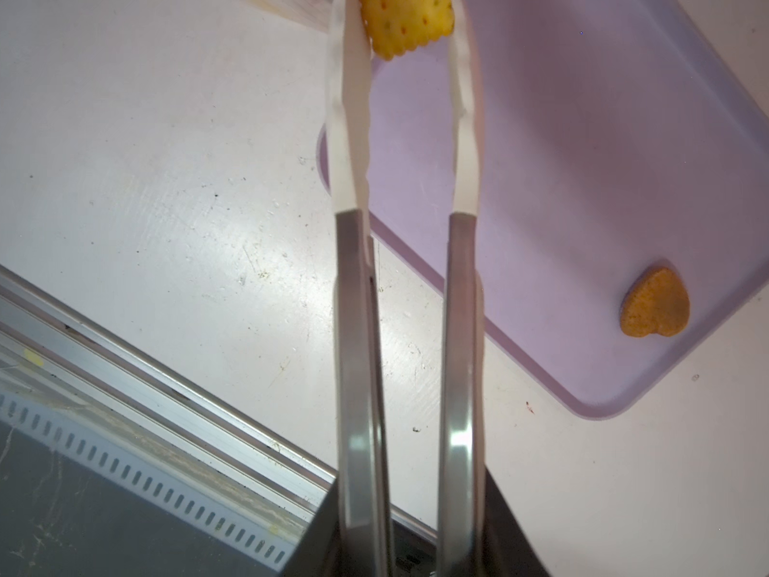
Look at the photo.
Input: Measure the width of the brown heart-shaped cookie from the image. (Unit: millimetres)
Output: 49 mm
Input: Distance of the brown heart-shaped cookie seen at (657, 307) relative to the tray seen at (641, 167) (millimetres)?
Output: 99 mm
